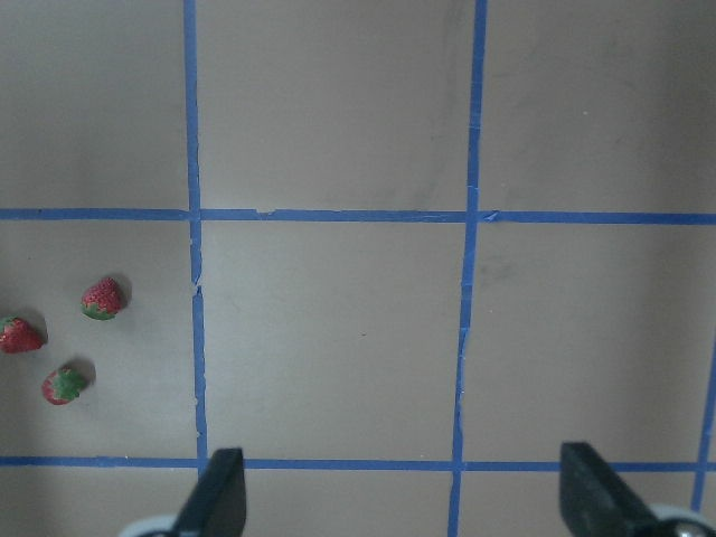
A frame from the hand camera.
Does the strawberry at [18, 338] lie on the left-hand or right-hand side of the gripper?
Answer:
Left, as far as I can tell.
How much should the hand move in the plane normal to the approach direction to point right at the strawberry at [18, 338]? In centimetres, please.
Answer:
It's 31.3 cm to the left and 3.2 cm down.
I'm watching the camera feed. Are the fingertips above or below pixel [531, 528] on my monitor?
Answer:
In the image, the fingertips are above pixel [531, 528].
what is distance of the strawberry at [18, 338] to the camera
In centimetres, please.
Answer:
About 45.2 cm.
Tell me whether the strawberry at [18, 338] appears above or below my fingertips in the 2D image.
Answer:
In the 2D image, the strawberry at [18, 338] is above the fingertips.
